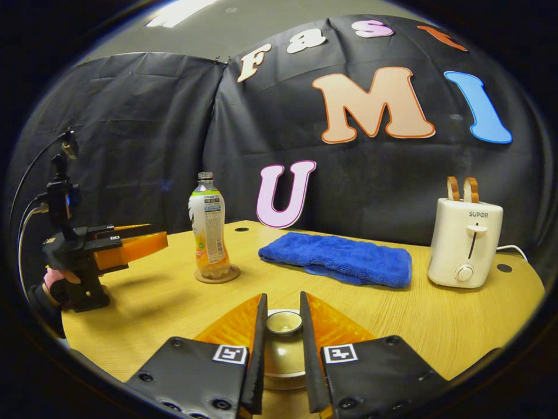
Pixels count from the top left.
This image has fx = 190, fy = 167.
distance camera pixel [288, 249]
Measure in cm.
41.8
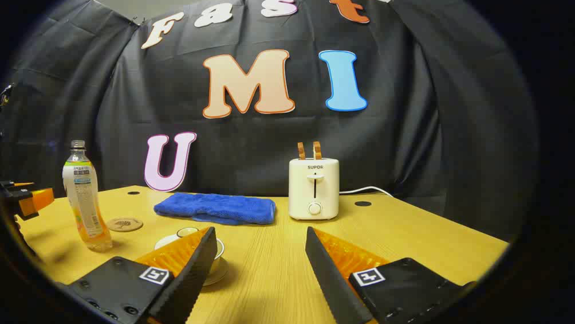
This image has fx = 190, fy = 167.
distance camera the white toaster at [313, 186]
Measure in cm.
43.3
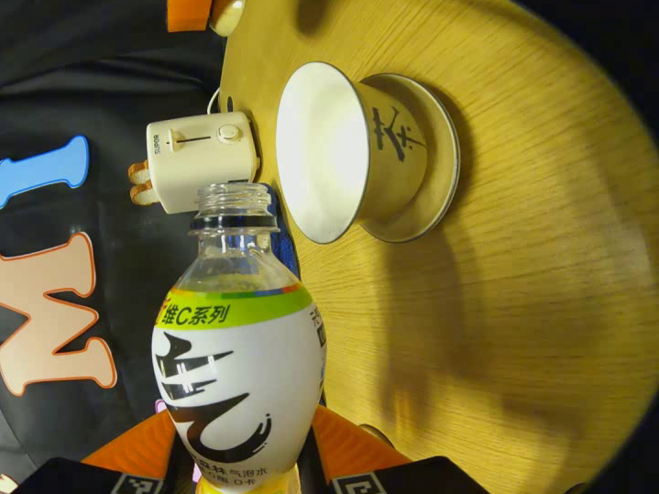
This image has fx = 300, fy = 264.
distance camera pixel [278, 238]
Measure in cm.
36.9
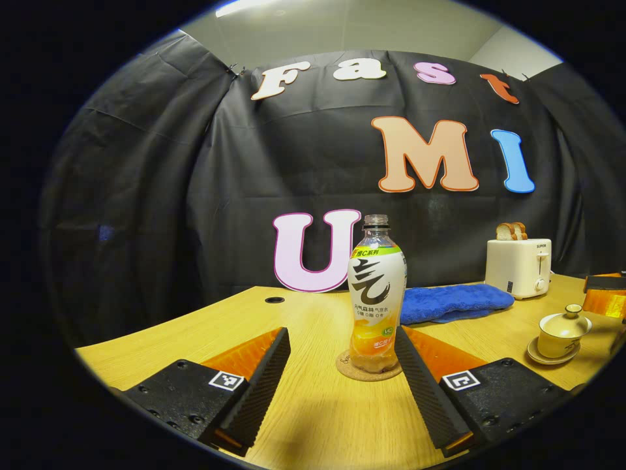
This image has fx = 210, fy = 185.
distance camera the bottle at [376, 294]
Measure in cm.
18.4
